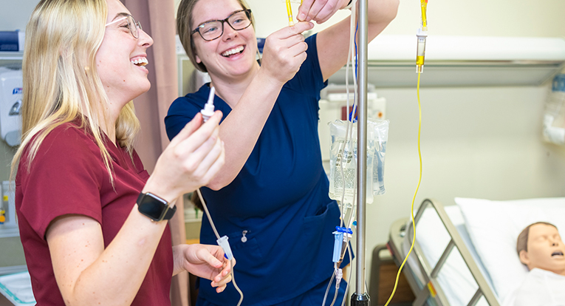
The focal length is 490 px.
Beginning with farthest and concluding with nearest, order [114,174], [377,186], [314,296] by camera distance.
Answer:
[314,296]
[377,186]
[114,174]

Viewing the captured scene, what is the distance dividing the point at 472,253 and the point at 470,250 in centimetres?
2

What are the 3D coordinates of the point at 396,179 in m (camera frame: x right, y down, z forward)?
(0.66, 0.16, 2.85)

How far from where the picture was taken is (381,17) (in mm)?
1400

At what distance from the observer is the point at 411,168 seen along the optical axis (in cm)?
286

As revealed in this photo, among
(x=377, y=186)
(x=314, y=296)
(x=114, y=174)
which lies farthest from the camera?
(x=314, y=296)

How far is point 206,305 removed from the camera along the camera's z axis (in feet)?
4.95

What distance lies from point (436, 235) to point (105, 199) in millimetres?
1912

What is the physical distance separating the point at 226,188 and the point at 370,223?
1.63 meters

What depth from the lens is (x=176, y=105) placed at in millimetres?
1421

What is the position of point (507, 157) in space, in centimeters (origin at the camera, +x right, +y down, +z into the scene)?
(140, 3, 304)

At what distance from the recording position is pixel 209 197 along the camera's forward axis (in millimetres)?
1464

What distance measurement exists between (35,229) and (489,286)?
187 cm

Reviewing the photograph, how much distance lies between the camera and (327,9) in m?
1.15

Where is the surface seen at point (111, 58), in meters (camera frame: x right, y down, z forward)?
(-0.36, -0.20, 1.07)

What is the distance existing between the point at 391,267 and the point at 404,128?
79 cm

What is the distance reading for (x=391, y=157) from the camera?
2.81m

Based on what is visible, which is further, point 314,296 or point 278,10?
point 278,10

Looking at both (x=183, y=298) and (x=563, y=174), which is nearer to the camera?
(x=183, y=298)

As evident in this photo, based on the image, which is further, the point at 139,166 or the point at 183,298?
the point at 183,298

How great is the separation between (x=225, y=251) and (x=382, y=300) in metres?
1.80

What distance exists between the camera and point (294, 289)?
57.0 inches

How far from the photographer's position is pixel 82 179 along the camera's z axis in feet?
2.83
